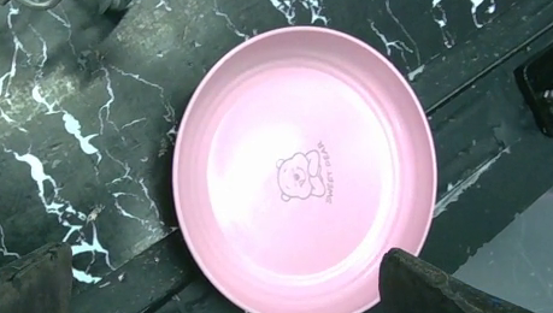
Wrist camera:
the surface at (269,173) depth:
35.4 cm
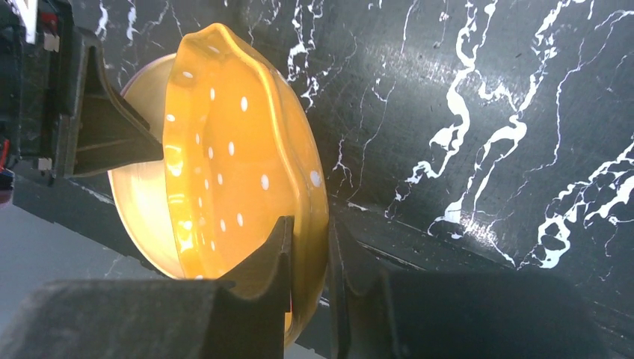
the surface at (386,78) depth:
26.1 cm
